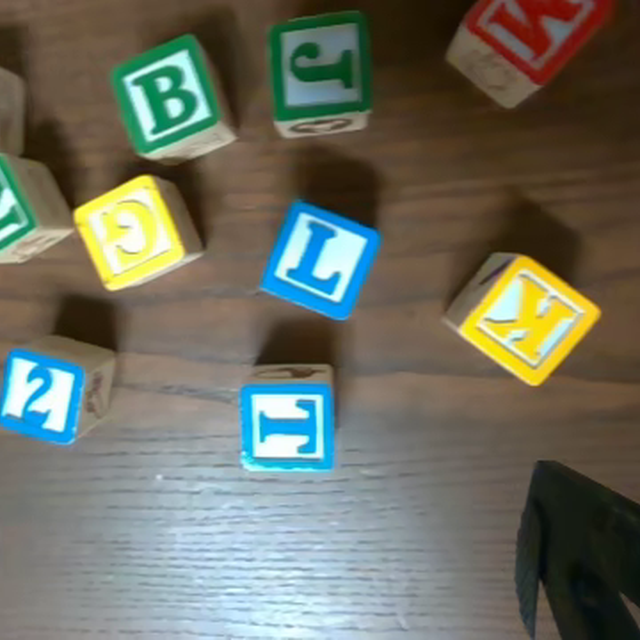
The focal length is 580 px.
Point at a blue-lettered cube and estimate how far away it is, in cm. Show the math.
Location: (322, 258)
Edges: (302, 306), (339, 216)
Apparent size = sqrt((339 - 302)**2 + (306 - 216)**2) = 97 px
Physical size ~ 3.1 cm
Distance = focal length * physical size / apparent size = 580 * 3.1 / 97 = 18.5 cm
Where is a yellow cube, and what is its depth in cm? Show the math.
Location: (132, 223)
Edges: (116, 188), (159, 274)
Apparent size = sqrt((159 - 116)**2 + (274 - 188)**2) = 96 px
Physical size ~ 3.2 cm
Distance = focal length * physical size / apparent size = 580 * 3.2 / 96 = 19.3 cm
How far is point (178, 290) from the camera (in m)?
0.222
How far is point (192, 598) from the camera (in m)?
0.237
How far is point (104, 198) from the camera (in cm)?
19.1
